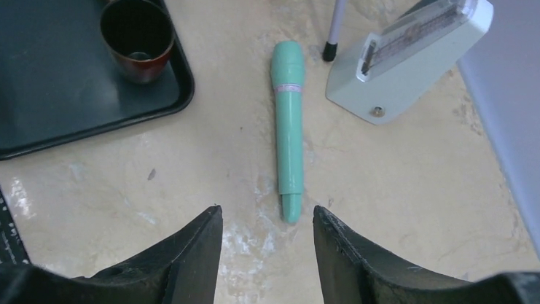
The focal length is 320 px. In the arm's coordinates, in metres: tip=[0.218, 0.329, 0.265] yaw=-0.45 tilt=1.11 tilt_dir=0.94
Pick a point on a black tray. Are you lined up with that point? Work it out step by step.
Black tray: at (44, 95)
Going straight down, the gripper lands at: (197, 248)
Error right in the image ≈ -0.177 m
Error up in the image ≈ 0.160 m
Image right, in the arm's axes = (cos(yaw), sin(yaw)) = (cos(-0.45), sin(-0.45)) = (0.900, -0.435)
Image up, in the arm's axes = (-sin(yaw), cos(yaw)) = (0.435, 0.900)
Move = error right × image right + error up × image up = -0.177 × (0.900, -0.435) + 0.160 × (0.435, 0.900) = (-0.090, 0.221) m
Goal = tip + move = (0.218, 0.329) + (-0.090, 0.221) = (0.128, 0.550) m
Length of the move = √((-0.090)² + 0.221²) = 0.239 m
Lined up (within 0.02 m)? 0.239 ≥ 0.02, so no
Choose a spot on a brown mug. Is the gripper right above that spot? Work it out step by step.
Brown mug: at (134, 21)
Going straight down, the gripper lands at: (197, 248)
Error right in the image ≈ -0.090 m
Error up in the image ≈ 0.224 m
Image right, in the arm's axes = (cos(yaw), sin(yaw)) = (cos(-0.45), sin(-0.45)) = (0.900, -0.435)
Image up, in the arm's axes = (-sin(yaw), cos(yaw)) = (0.435, 0.900)
Move = error right × image right + error up × image up = -0.090 × (0.900, -0.435) + 0.224 × (0.435, 0.900) = (0.016, 0.241) m
Goal = tip + move = (0.218, 0.329) + (0.016, 0.241) = (0.234, 0.570) m
Length of the move = √(0.016² + 0.241²) = 0.242 m
Lined up (within 0.02 m)? 0.242 ≥ 0.02, so no
